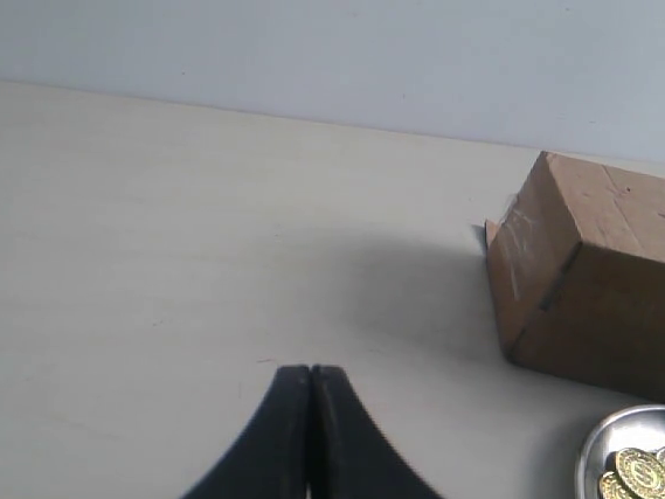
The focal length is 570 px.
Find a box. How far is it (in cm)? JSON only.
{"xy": [588, 244], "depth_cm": 33.6}
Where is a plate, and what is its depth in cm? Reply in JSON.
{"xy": [648, 427], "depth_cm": 35.6}
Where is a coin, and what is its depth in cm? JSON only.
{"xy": [643, 473], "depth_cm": 32.7}
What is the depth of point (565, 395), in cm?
38.2
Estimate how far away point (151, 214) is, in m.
0.473
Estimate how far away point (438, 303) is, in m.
0.440
